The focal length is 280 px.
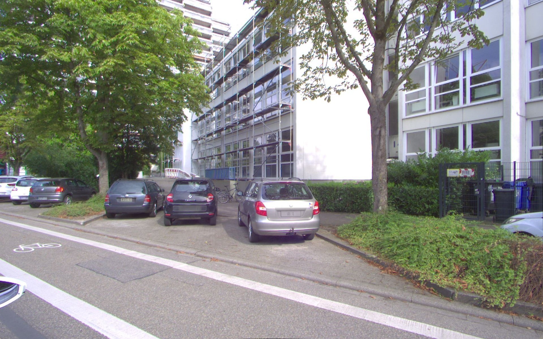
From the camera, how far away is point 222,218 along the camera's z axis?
10.8 m

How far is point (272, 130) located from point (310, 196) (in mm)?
11785

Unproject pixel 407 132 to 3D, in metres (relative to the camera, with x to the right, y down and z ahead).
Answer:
(8.43, -2.54, 17.28)

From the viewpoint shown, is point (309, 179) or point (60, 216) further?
point (309, 179)

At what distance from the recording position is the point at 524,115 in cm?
1345

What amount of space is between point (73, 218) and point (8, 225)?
1.71m

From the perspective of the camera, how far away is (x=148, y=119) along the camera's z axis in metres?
18.6

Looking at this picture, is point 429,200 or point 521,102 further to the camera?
point 521,102

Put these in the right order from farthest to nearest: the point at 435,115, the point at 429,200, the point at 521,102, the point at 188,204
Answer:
the point at 435,115
the point at 521,102
the point at 429,200
the point at 188,204

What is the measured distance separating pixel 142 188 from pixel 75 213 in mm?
2647

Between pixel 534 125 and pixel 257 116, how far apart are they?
14.8 metres

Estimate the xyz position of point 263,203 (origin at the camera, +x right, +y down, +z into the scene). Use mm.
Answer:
(-186, 611, 6115)

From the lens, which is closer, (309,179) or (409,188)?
(409,188)

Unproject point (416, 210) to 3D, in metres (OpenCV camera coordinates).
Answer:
(5.22, 1.26, 10.04)

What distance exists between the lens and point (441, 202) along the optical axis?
31.6ft

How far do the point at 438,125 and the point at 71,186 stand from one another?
794 inches

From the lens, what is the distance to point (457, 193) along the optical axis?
10708mm

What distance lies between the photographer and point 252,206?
21.4 ft

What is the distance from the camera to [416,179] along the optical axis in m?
10.8

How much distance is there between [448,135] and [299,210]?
17.7 meters

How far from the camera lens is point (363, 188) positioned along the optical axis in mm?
11049

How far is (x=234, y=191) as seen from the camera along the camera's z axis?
54.6 ft

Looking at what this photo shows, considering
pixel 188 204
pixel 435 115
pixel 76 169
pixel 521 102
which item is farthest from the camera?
pixel 76 169
